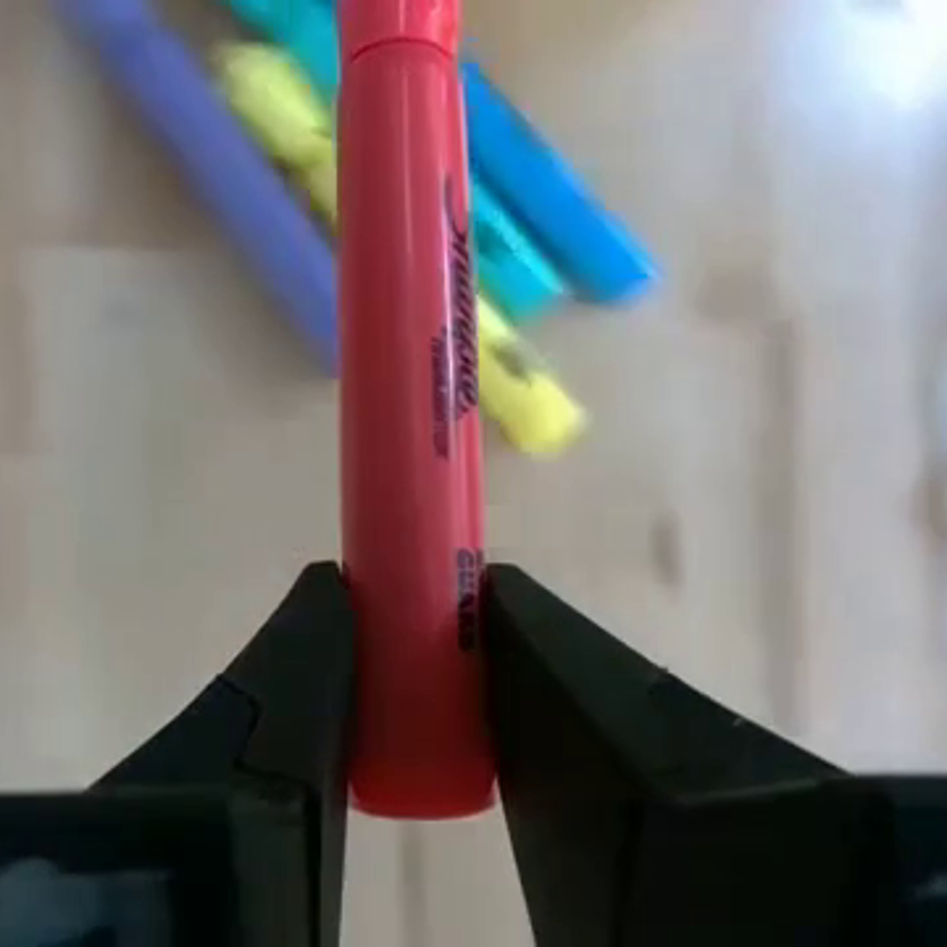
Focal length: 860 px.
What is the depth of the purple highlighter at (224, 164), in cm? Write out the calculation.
Physical size ≈ 1.7 cm
Opposite edges: (196, 186), (250, 145)
Size in the image = √((250 − 196)² + (186 − 145)²) = 68 px
Distance from the camera = focal length × physical size ÷ size in the image = 860 × 1.7 ÷ 68 = 21.5 cm
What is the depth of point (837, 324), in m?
0.264
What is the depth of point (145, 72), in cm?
20.2
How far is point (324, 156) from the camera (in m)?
0.211
